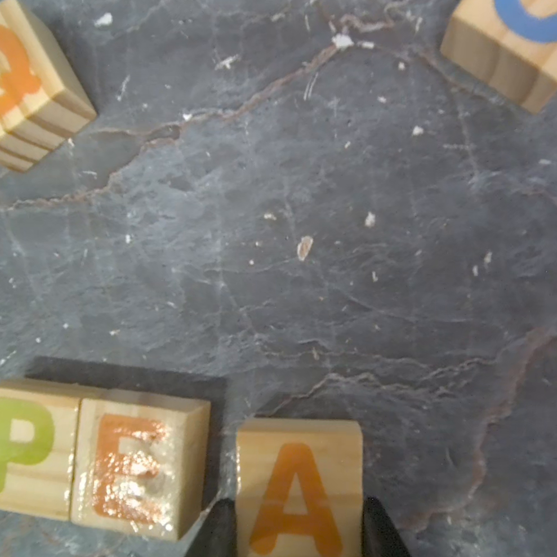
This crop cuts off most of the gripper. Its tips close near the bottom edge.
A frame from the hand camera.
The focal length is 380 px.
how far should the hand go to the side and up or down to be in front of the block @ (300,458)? 0.001 m left and 0.022 m up.
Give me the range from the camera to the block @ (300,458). 0.086 m.
